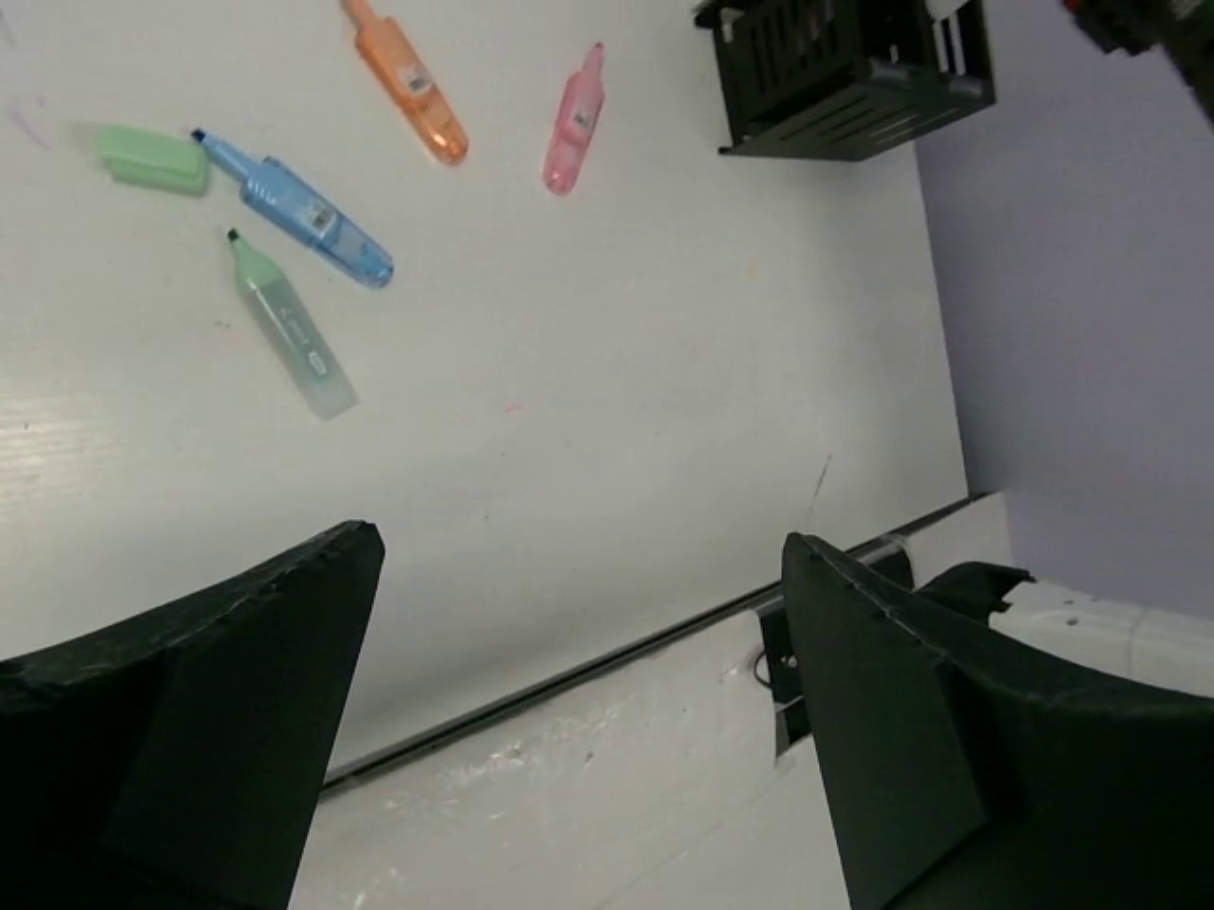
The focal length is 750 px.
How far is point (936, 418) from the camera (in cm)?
75.2
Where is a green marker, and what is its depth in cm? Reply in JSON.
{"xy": [262, 285], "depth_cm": 37.3}
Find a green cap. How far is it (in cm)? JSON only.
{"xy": [137, 156], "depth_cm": 34.0}
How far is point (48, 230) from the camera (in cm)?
33.1
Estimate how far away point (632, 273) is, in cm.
52.7
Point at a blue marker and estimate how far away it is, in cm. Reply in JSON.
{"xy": [272, 190], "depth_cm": 37.6}
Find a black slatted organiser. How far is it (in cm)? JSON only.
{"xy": [837, 80], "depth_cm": 50.7}
